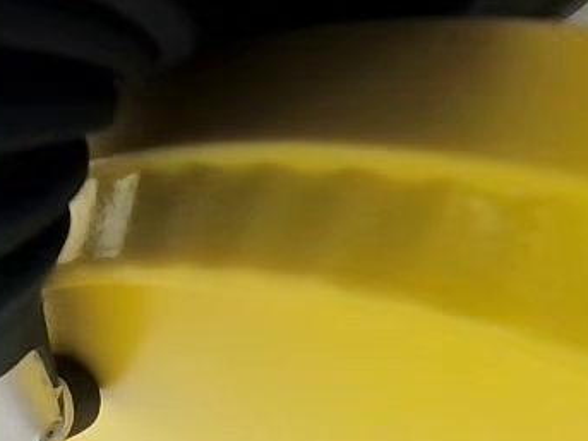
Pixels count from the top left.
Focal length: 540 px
Input: depth from camera for the spot at pixel [398, 194]
Report lengths in centimetres. Tell me briefly.
Output: 6.1cm from the camera.
Input: Which is the more faraway one, the spot at pixel [177, 55] or the spot at pixel [249, 383]? Answer in a sentence.
Output: My answer is the spot at pixel [249, 383].
Input: How far apart, point to point, are the spot at pixel [328, 347] and the spot at pixel [146, 246] (centimetres)? Tell me briefly.
Output: ~3.9cm
Input: Checking: how far is the spot at pixel [204, 119] from my camera right now (centimetres)? Answer in a sentence.
Output: The depth is 7.3cm.
Input: The spot at pixel [146, 246] closer than 12cm to the lens?
Output: Yes
Input: what is distance between the spot at pixel [398, 194] and the spot at pixel [204, 119]
Report lengths in centimetres. Answer in a sentence.
Output: That's roughly 2.8cm.
Input: How far do you reckon the spot at pixel [249, 383] is from the spot at pixel [177, 55] (centimetres)? Tell me briefly.
Output: Straight line: 6.6cm.
Input: the depth at the spot at pixel [328, 347] (centimetres)? Tell me briefly.
Output: Maybe 9.3cm.
